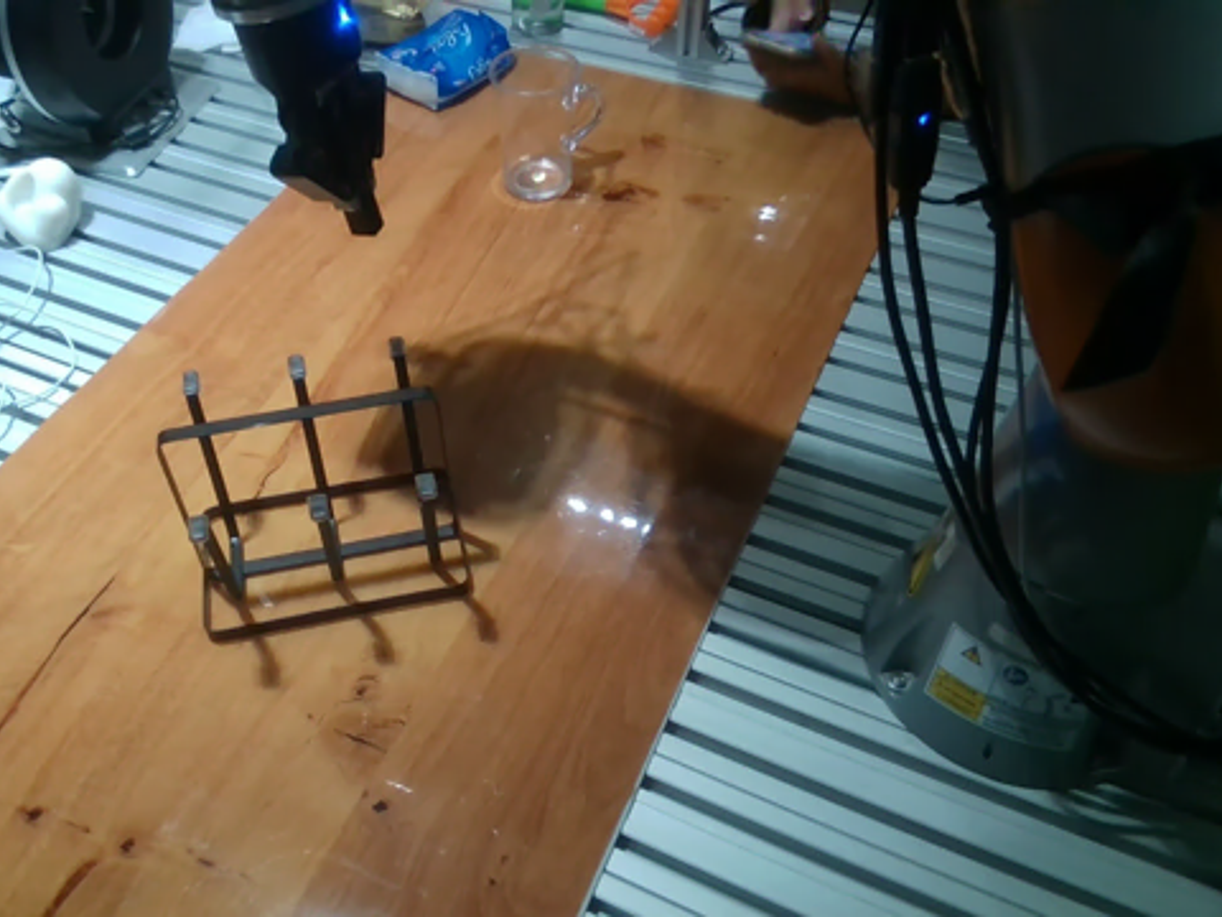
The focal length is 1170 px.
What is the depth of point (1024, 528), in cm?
67.0
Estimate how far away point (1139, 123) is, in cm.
46.7
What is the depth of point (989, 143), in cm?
52.6
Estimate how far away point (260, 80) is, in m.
0.743
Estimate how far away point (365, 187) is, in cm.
82.6
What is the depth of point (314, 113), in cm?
75.2
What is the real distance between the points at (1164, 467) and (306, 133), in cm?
52.7
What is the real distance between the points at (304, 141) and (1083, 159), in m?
0.468
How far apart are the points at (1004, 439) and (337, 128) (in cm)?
46.0
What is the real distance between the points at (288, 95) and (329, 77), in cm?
2.9
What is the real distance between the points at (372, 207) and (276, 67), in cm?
13.5
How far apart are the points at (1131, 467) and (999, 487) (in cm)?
16.8
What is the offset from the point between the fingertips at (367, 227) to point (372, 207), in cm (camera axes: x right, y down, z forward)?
0.5, -1.3, -1.0
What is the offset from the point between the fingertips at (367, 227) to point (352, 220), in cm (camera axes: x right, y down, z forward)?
-0.8, 0.0, -2.5
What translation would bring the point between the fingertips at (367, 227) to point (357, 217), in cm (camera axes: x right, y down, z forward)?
-0.4, -0.2, -2.7
